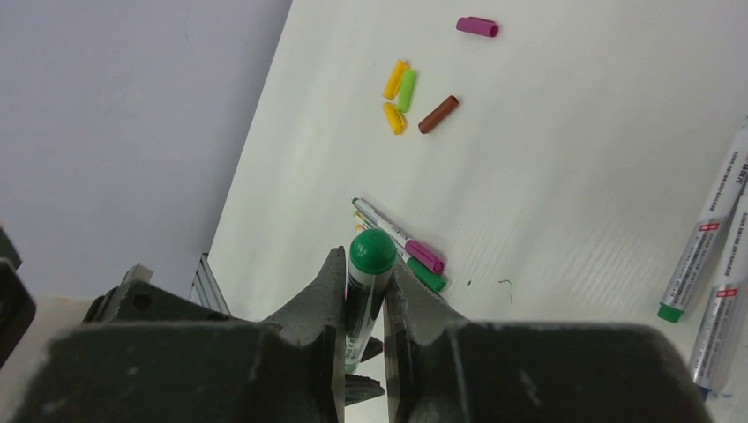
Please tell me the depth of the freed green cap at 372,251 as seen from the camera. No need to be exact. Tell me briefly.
Its depth is about 10 centimeters.

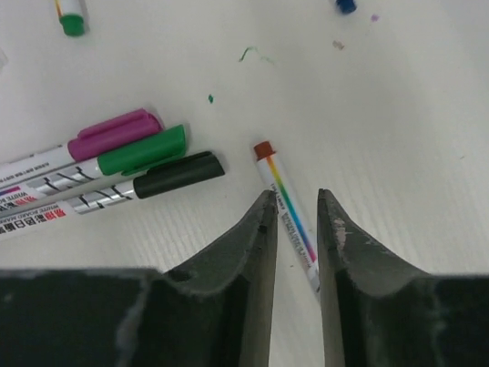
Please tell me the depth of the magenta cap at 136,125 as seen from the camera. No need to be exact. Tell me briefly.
Its depth is about 18 centimeters.

